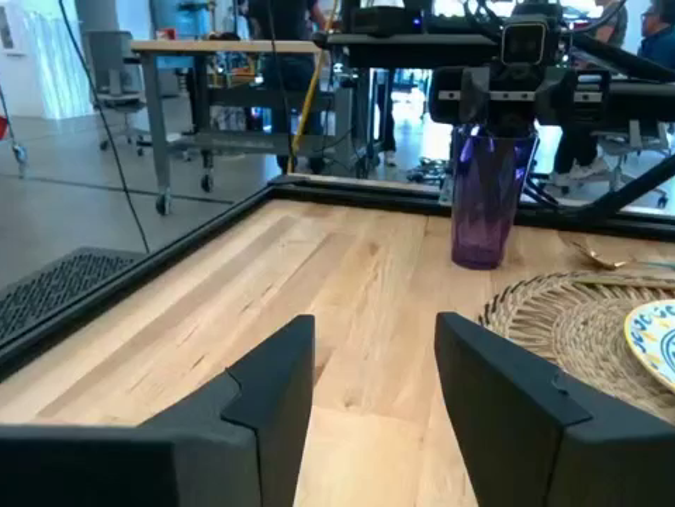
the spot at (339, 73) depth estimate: 112.7 cm.
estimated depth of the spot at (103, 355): 38.0 cm.
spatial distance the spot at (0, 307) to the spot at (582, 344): 83.0 cm.
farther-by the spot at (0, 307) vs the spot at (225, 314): 28.5 cm.
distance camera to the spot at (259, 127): 350.2 cm.
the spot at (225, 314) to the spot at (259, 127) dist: 326.3 cm.
